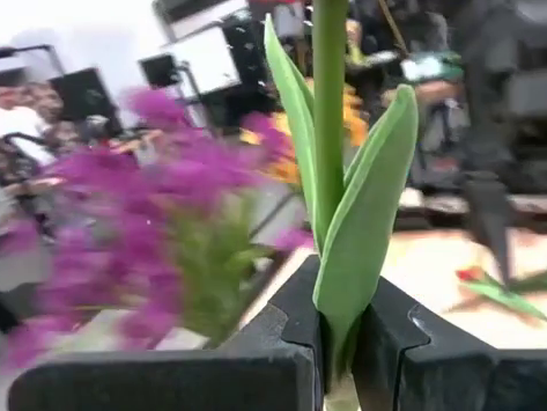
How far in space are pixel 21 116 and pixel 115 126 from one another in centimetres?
74.9

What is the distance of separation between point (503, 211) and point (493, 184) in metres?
0.02

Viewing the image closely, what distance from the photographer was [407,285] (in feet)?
1.85

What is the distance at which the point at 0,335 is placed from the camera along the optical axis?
2459 millimetres

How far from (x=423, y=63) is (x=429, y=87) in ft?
0.99

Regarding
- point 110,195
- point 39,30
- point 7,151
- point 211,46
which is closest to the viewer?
point 110,195

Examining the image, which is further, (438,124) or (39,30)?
(39,30)

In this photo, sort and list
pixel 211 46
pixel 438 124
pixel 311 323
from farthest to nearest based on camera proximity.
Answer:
1. pixel 211 46
2. pixel 438 124
3. pixel 311 323

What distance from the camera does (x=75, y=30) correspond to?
409.8 centimetres

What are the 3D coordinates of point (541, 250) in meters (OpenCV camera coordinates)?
(0.402, 0.068, 0.531)

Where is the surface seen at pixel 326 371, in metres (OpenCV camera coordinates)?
(0.011, 0.036, 0.079)

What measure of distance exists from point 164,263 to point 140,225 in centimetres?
2.9

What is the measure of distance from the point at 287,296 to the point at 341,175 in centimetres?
2.8

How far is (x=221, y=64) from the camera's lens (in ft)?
16.73

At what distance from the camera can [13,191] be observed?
3191 mm

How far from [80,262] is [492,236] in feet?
0.91

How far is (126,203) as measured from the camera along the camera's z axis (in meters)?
0.22

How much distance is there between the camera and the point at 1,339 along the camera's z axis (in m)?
2.46

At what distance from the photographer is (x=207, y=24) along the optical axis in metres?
5.04

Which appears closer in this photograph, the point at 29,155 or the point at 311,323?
the point at 311,323

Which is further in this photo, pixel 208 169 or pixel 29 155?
pixel 29 155

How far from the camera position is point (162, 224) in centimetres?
22.4

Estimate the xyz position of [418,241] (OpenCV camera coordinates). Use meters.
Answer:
(0.262, 0.065, 0.661)
